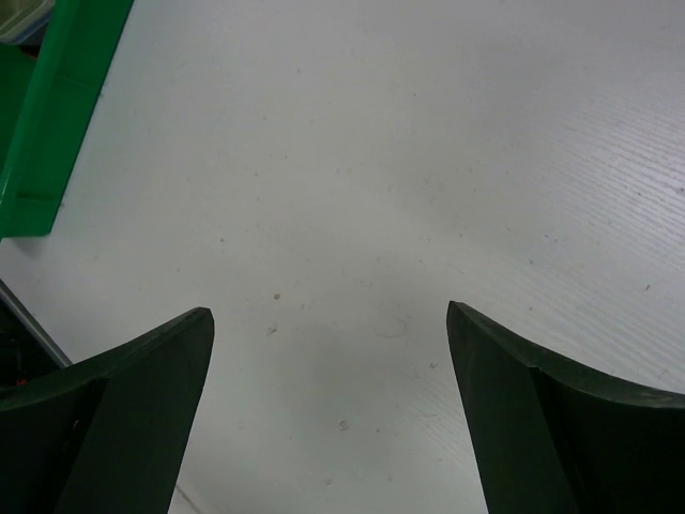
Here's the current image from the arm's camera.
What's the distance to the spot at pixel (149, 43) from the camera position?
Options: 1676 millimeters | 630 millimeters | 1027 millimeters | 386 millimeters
386 millimeters

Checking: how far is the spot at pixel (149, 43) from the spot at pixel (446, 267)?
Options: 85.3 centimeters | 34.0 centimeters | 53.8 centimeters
34.0 centimeters

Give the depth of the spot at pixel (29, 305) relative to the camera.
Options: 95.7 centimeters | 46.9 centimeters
46.9 centimeters

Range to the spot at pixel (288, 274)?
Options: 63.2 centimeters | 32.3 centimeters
32.3 centimeters

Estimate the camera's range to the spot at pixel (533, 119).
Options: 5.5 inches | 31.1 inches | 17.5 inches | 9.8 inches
9.8 inches

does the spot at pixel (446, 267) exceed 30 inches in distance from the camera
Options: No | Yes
No

